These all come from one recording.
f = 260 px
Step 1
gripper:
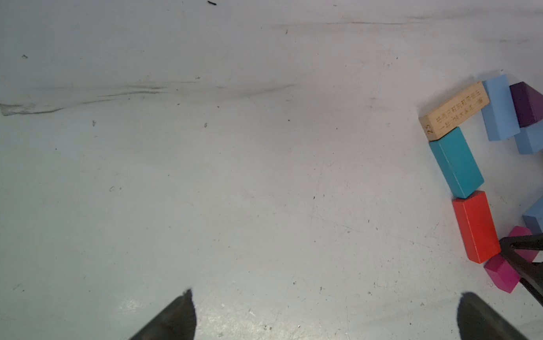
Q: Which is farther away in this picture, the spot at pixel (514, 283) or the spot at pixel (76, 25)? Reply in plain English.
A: Measured from the camera, the farther of the spot at pixel (514, 283) and the spot at pixel (76, 25) is the spot at pixel (514, 283).
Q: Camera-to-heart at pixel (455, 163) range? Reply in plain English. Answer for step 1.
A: The distance between the lens and the heart at pixel (455, 163) is 22.6 centimeters.
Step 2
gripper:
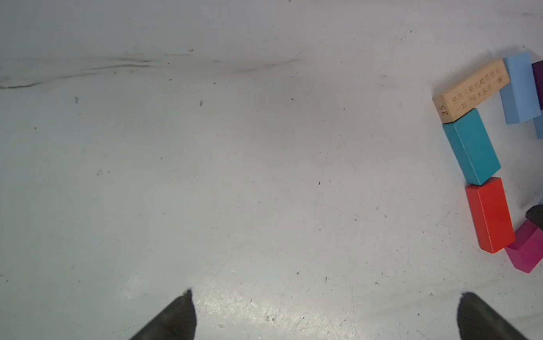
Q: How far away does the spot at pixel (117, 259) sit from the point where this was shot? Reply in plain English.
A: Relative to the camera, the spot at pixel (117, 259) sits at a depth of 19.6 centimeters.
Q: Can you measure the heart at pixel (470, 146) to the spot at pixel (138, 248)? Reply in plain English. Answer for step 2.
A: distance from the heart at pixel (470, 146) to the spot at pixel (138, 248) is roughly 27.0 centimeters
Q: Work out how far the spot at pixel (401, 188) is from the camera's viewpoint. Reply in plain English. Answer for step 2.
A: The spot at pixel (401, 188) appears at a camera distance of 21.7 centimeters.
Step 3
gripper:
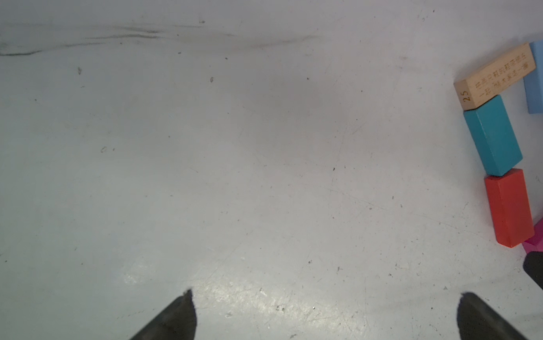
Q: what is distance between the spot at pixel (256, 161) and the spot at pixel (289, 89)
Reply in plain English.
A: The spot at pixel (289, 89) lies at a distance from the spot at pixel (256, 161) of about 5.3 centimeters.
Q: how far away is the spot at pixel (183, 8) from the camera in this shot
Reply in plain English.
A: The spot at pixel (183, 8) lies at roughly 17.2 centimeters from the camera.
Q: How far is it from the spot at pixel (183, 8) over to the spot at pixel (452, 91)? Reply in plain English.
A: In the real scene, the spot at pixel (183, 8) and the spot at pixel (452, 91) are separated by 21.2 centimeters, point to point.
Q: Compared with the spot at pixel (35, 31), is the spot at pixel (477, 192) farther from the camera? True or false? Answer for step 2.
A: true
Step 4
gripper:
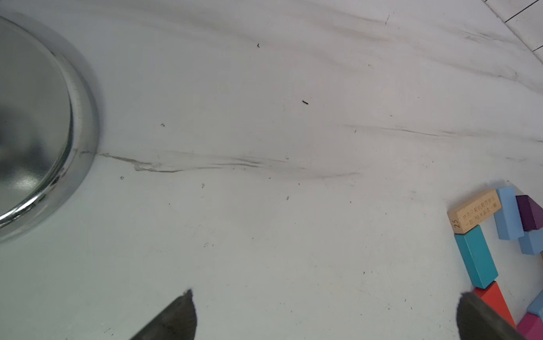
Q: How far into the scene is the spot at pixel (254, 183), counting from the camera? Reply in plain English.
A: Along the camera's viewing axis, the spot at pixel (254, 183) is 24.2 centimeters out.
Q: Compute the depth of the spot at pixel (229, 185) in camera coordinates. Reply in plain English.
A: In this image, the depth of the spot at pixel (229, 185) is roughly 23.7 centimeters.
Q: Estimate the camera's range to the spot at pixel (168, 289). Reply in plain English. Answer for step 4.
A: In camera coordinates, the spot at pixel (168, 289) has a depth of 21.9 centimeters.
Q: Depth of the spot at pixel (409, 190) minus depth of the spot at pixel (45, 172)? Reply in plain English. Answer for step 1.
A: The offset in depth of the spot at pixel (409, 190) relative to the spot at pixel (45, 172) is 3.4 centimeters.
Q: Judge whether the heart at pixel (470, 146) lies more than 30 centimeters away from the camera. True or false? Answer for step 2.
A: false
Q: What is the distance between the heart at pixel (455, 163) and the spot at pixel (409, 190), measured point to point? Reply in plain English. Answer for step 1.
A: From the heart at pixel (455, 163) to the spot at pixel (409, 190) it is 5.0 centimeters.
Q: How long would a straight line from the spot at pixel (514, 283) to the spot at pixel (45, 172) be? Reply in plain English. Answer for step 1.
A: Straight-line distance, the spot at pixel (514, 283) to the spot at pixel (45, 172): 40.5 centimeters.
